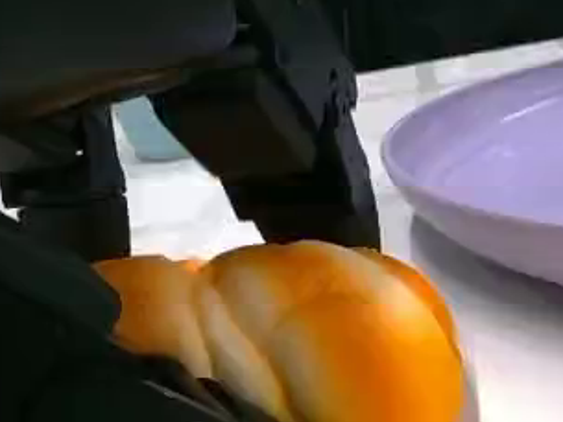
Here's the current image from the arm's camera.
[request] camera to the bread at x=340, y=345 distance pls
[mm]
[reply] 123 millimetres
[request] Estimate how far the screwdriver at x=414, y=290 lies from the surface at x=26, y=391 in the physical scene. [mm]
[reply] I can't find the screwdriver in this picture.
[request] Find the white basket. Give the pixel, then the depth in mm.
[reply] The camera can't see the white basket from here.
